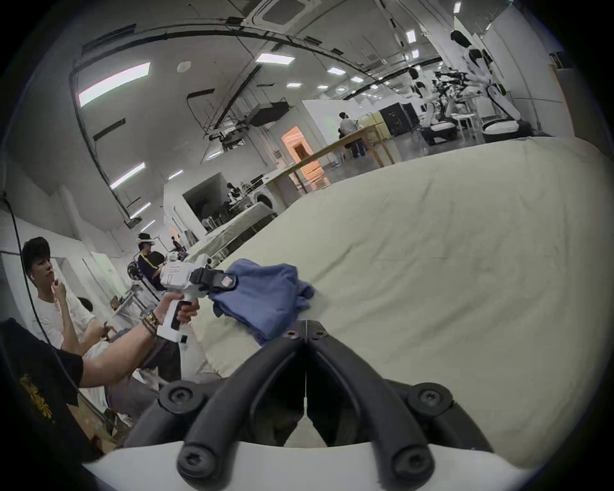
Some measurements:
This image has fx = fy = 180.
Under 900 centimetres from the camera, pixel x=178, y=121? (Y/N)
Y

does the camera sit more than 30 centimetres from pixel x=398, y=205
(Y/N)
Y

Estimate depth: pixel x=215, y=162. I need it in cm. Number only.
648.7

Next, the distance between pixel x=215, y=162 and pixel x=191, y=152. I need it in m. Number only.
1.428

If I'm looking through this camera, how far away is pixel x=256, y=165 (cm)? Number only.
752.0

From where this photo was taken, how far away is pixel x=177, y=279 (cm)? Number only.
35.7

